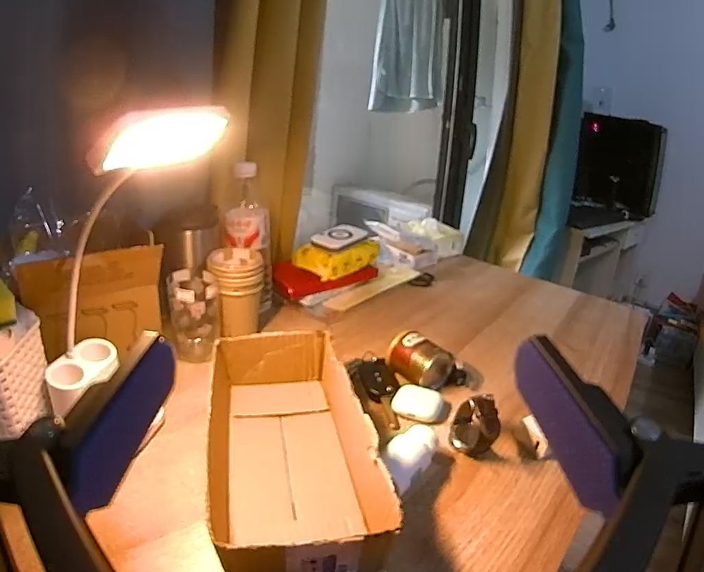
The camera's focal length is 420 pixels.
Q: Checking: how far is the surface at (x=3, y=221) from the surface at (x=554, y=423)? Use a full sentence.
A: The distance of the surface at (x=3, y=221) from the surface at (x=554, y=423) is about 19.8 in.
Q: Can you measure the surface at (x=641, y=179) to the surface at (x=452, y=270)? Use a full sentence.
A: The surface at (x=641, y=179) and the surface at (x=452, y=270) are 55.1 in apart.
Q: Between the surface at (x=554, y=423) and the surface at (x=3, y=221), which is further from where the shot was taken? Use a full sentence.
A: Of the pair the surface at (x=3, y=221) and the surface at (x=554, y=423), the one farther out is the surface at (x=3, y=221).
Q: Estimate depth: the surface at (x=283, y=306). Use a full sentence.
A: The camera is separated from the surface at (x=283, y=306) by 26.3 in.
Q: How far is the surface at (x=279, y=570) from me, looking through this camera? Use a full sentence.
A: The surface at (x=279, y=570) is at a depth of 9.4 in.
Q: Work out how far the surface at (x=641, y=179) is from the camera's viewpoint. Use a full sentence.
A: From where the picture was taken, the surface at (x=641, y=179) is about 61.7 in away.
Q: Which is closest to the camera between the surface at (x=452, y=270) and the surface at (x=386, y=358)? Use a full sentence.
A: Between the surface at (x=452, y=270) and the surface at (x=386, y=358), the one that comes first in depth is the surface at (x=386, y=358).
Q: how far the surface at (x=283, y=306) from the surface at (x=279, y=570)
Use a full sentence.
A: Between the surface at (x=283, y=306) and the surface at (x=279, y=570), the distance is 18.3 in.
